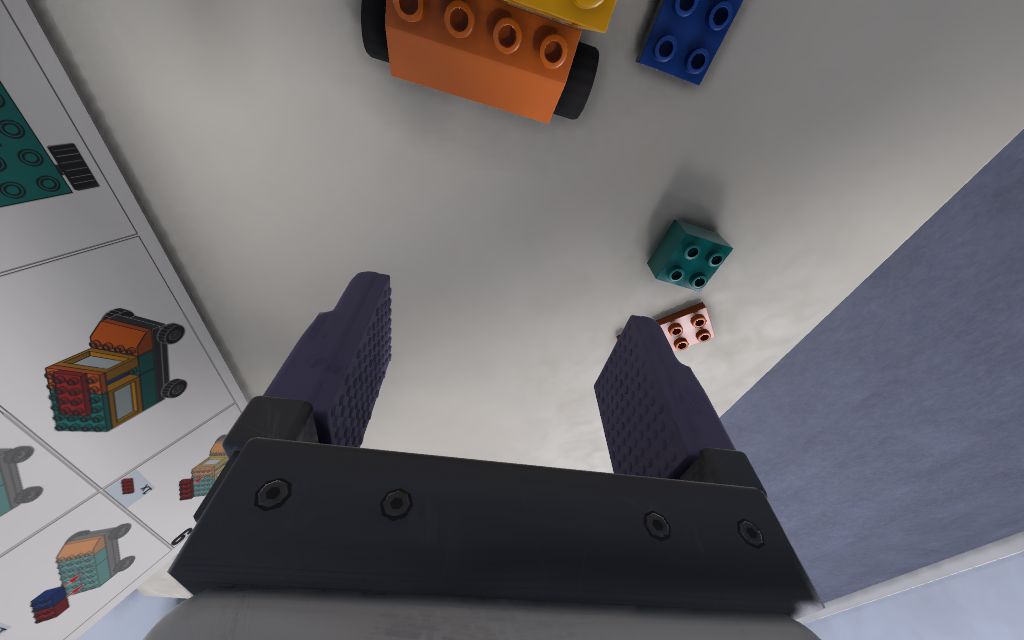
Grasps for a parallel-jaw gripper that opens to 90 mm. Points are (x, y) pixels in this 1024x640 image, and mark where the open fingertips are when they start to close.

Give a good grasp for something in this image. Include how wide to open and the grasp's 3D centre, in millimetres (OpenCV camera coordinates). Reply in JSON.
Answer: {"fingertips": [[636, 224], [725, 276]], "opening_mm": 75, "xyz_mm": [105, -42, 227]}

